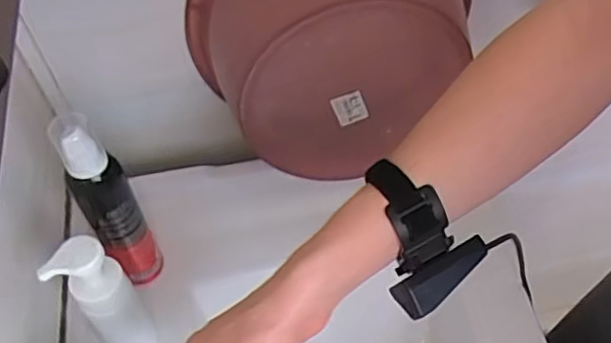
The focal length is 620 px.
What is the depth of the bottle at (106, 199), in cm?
60.3
